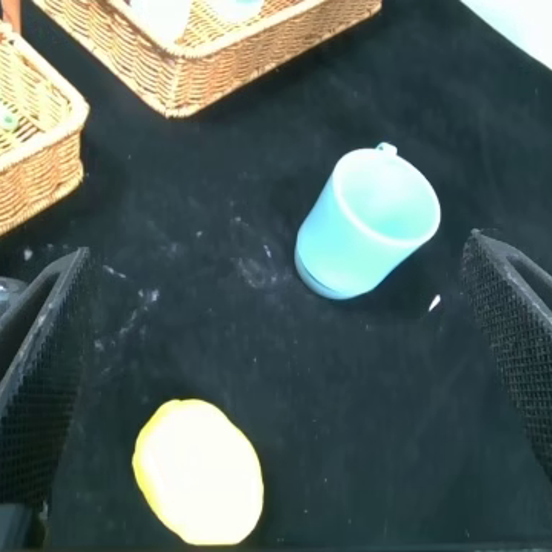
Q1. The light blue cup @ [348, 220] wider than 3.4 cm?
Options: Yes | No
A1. Yes

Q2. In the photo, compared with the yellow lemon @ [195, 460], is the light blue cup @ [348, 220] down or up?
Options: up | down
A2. up

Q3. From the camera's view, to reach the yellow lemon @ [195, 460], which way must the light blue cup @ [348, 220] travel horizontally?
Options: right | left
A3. left

